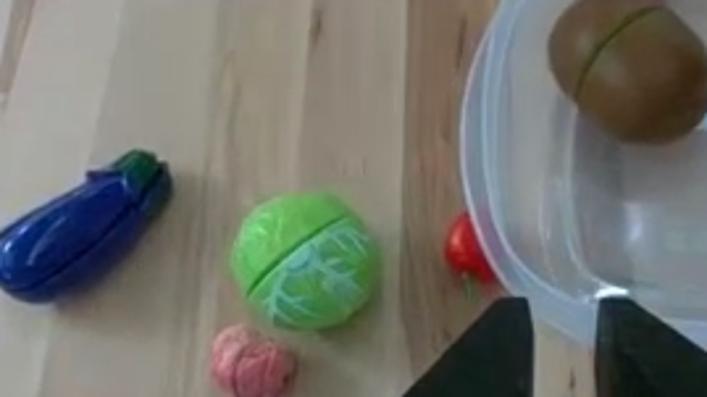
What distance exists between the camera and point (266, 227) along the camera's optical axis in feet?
1.00

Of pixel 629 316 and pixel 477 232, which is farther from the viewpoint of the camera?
pixel 477 232

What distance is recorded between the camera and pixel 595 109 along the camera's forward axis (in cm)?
31.5

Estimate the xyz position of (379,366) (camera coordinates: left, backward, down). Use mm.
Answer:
(-10, -311, 61)

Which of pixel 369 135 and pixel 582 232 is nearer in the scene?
pixel 582 232

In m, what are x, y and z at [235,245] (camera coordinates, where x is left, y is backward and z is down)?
(0.040, -0.314, 0.017)

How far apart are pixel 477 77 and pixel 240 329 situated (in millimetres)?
138

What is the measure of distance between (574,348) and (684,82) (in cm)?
10.6

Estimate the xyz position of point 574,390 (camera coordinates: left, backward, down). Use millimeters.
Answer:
(-77, -290, 67)

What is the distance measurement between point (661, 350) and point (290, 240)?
222mm

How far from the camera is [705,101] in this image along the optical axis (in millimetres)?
305

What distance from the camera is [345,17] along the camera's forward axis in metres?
0.38

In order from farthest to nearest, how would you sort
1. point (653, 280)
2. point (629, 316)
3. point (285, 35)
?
point (285, 35) → point (653, 280) → point (629, 316)

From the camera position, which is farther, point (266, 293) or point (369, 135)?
point (369, 135)

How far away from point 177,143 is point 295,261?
0.333 feet

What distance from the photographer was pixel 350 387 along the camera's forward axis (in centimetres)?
31.0

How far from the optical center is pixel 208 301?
337mm

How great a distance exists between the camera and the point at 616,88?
305 millimetres

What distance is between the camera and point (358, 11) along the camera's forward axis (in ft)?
1.26

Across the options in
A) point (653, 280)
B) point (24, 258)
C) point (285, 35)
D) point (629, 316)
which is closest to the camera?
point (629, 316)

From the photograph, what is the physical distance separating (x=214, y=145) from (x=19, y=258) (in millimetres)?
84

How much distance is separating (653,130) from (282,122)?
0.15 m

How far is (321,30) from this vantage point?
38.3cm
